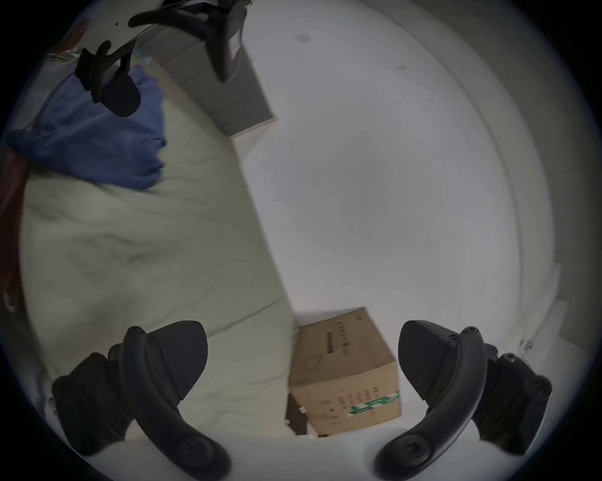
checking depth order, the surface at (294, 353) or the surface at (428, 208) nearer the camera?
The surface at (294, 353)
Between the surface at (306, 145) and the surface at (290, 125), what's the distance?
8.4 inches
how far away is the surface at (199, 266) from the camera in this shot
16.9 inches
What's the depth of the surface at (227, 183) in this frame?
32.3 inches
